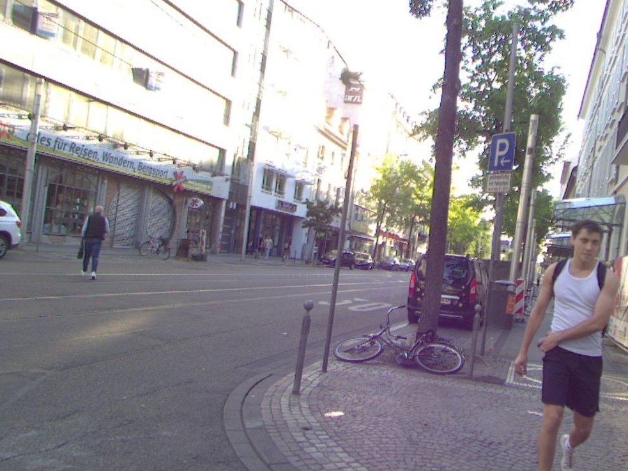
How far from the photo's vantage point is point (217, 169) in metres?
41.8

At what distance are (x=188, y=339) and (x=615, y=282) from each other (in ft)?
21.2

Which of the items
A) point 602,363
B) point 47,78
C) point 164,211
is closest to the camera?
point 602,363

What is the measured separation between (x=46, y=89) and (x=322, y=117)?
3839cm

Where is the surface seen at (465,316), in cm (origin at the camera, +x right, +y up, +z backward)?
(364, -185, -1476)

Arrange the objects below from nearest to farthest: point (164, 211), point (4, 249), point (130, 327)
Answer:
point (130, 327)
point (4, 249)
point (164, 211)

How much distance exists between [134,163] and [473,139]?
17.2 m

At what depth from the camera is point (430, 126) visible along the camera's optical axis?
2597cm

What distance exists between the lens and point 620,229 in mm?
22287

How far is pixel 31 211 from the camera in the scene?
2818 cm

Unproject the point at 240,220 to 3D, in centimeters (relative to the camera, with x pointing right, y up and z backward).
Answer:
(-537, 105, -4802)

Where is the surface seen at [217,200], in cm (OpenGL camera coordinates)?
(-621, 219, -4231)

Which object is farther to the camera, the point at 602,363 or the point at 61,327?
the point at 61,327

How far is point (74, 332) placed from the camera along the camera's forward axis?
8.63 meters

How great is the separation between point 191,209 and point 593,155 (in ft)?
86.7

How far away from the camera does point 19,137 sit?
26313mm

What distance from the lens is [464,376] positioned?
8243mm

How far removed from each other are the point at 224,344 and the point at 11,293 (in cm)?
476

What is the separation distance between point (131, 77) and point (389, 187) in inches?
1431

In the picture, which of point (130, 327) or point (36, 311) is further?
point (36, 311)

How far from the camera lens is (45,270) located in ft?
56.9

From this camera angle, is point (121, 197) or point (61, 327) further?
point (121, 197)

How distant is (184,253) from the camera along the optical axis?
103 ft
